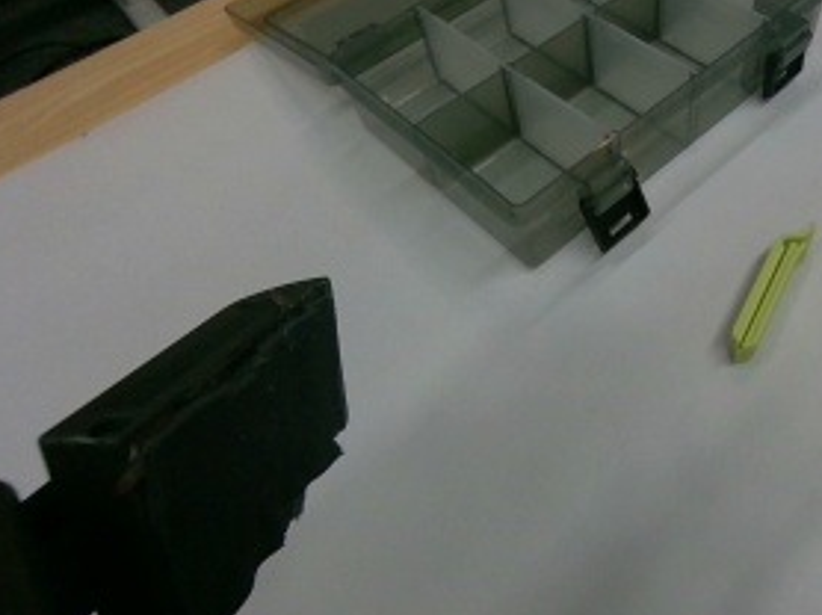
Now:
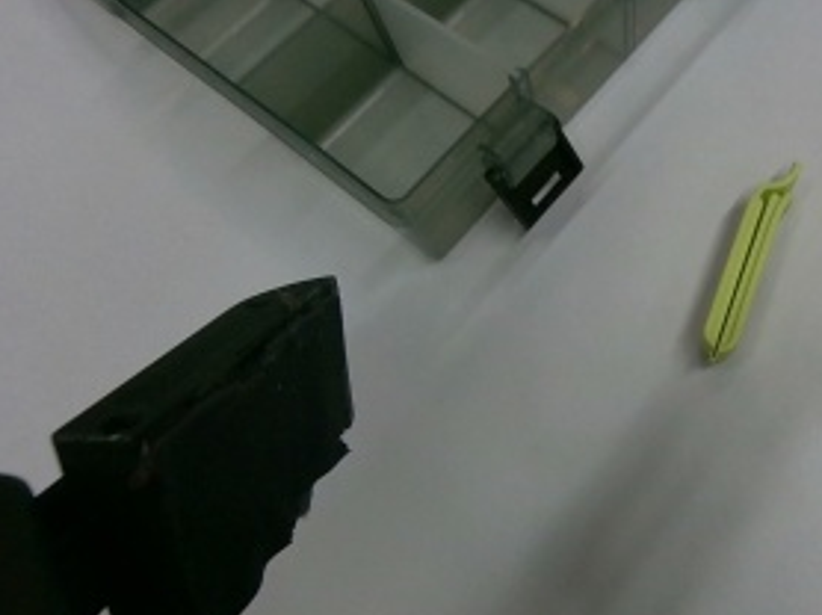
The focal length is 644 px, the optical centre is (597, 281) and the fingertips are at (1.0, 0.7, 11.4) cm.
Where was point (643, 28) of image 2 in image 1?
[703, 124]
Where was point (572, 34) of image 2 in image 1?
[652, 114]
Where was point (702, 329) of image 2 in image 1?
[731, 331]
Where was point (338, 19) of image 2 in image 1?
[475, 100]
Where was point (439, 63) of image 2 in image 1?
[552, 130]
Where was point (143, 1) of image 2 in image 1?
[352, 73]
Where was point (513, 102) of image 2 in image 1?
[605, 154]
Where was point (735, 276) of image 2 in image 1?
[759, 295]
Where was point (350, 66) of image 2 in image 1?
[485, 130]
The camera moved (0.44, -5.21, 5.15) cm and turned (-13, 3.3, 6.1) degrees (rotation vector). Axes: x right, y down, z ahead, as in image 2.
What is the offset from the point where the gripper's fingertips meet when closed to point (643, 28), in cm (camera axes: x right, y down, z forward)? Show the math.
In image 1: (703, 124)
Lens distortion: small
Corrected for the turn = (703, 124) rotated by (13, -3.3, -6.1) degrees = (646, -50)
Shift in y = -50 - 28 = -78 px
Pixels from centre = -50 - 281 = -331 px
Depth = (focal length × move down - pixels from centre × move ahead) / shift = (644 × (-5.21) - (-331) × 5.15) / (-78) = (-3355.24 - (-1704.65)) / (-78) = -1650.59 / (-78) = 21.2 cm
Right of the camera = (x - centre x) × depth / focal length = (643 - 597) × 21.2 / 644 = 1.5 cm
Down from the camera = (y - centre y) × depth / focal length = (28 - 281) × 21.2 / 644 = -8.3 cm
Offset = (right, down, depth) - fingertips = (1.5, -8.3, 21.2) - (1.0, 0.7, 11.4) = (0.5, -9.0, 9.8) cm
Would closing now pinch that exact spot? no
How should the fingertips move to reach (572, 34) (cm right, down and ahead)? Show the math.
In image 1: (652, 114)
Lens distortion: small
Corrected for the turn = (652, 114) rotated by (13, -3.3, -6.1) degrees = (590, -57)
Shift in y = -57 - 34 = -91 px
Pixels from centre = -57 - 281 = -338 px
Depth = (focal length × move down - pixels from centre × move ahead) / shift = (644 × (-5.21) - (-338) × 5.15) / (-91) = (-3355.24 - (-1740.7)) / (-91) = -1614.54 / (-91) = 17.7 cm
Right of the camera = (x - centre x) × depth / focal length = (572 - 597) × 17.7 / 644 = -0.7 cm
Down from the camera = (y - centre y) × depth / focal length = (34 - 281) × 17.7 / 644 = -6.8 cm
Offset = (right, down, depth) - fingertips = (-0.7, -6.8, 17.7) - (1.0, 0.7, 11.4) = (-1.7, -7.5, 6.3) cm
Would closing now pinch that exact spot? no
